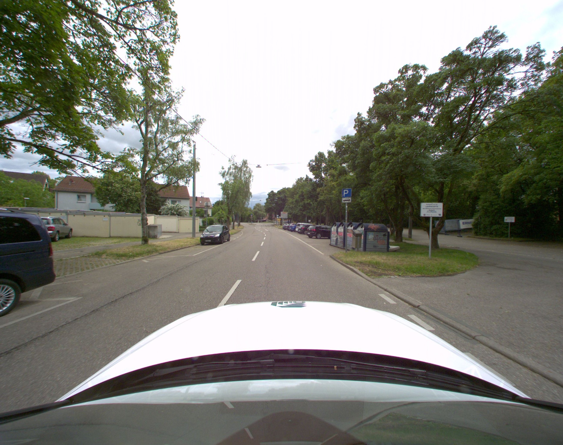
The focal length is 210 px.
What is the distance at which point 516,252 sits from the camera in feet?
39.5

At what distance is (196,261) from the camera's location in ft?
30.3

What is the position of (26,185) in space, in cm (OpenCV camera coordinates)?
(-5882, -810, 4791)

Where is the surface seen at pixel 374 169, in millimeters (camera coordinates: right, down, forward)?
(4462, -2533, 10525)

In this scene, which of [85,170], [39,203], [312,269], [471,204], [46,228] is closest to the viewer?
[46,228]

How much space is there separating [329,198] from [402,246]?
15.4m

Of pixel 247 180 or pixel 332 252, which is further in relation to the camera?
pixel 247 180

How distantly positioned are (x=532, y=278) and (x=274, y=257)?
8126 millimetres

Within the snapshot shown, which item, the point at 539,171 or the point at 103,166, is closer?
the point at 103,166

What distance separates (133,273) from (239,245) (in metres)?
8.90

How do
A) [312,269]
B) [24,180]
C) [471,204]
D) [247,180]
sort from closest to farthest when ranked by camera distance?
[312,269] → [471,204] → [247,180] → [24,180]

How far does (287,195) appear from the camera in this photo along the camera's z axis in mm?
77636

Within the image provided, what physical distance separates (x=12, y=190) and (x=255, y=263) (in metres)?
63.6

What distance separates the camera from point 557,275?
20.1ft

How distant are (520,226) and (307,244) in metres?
21.0

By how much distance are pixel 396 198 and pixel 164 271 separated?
16.2 metres

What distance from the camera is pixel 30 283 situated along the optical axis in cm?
414

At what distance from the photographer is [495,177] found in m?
23.5

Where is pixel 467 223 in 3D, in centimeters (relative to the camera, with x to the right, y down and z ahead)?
(2140, 23, 2481)

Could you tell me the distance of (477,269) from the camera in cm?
677

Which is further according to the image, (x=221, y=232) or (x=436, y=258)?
(x=221, y=232)

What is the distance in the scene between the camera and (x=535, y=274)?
6.26 m

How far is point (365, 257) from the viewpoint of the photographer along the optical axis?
8122 millimetres
